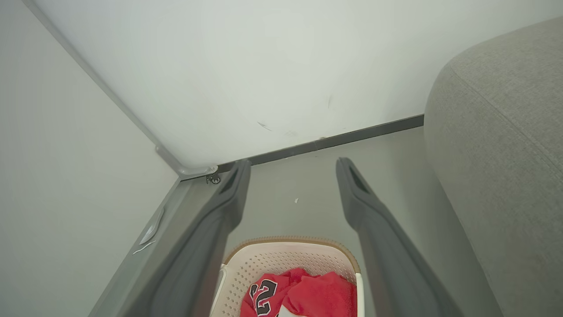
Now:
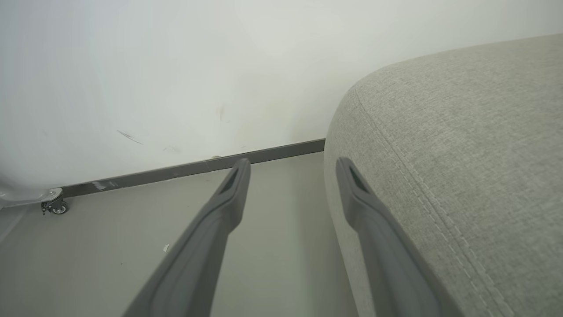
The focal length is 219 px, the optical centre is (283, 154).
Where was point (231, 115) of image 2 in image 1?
[337, 102]
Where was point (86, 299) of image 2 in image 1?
[246, 231]
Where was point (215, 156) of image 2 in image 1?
[322, 137]
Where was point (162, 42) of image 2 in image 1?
[293, 55]
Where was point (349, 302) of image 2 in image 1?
[450, 235]
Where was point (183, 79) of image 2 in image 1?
[305, 79]
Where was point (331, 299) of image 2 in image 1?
[433, 233]
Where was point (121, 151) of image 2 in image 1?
[256, 137]
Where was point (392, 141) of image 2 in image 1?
[476, 89]
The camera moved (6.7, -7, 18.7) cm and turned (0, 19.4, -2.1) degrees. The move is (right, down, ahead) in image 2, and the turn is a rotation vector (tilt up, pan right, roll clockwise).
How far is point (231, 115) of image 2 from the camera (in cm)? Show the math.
In image 1: (337, 102)
Lens distortion: small
Corrected for the turn = (337, 102) rotated by (0, -19.4, 2.1) degrees = (264, 104)
Disparity in x = 264 - 231 = 33 px
Pixels from centre = 264 - 283 = -19 px
Depth = (focal length * move right - pixels from centre * move ahead) / disparity = (219 * 6.7 - (-19) * 18.7) / 33 = (1467.3 - (-355.3)) / 33 = 1822.6 / 33 = 55.2 cm
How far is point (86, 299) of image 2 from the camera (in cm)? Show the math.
In image 1: (246, 231)
Lens distortion: too large to triangulate
Depth by eye ≈ 44.1 cm
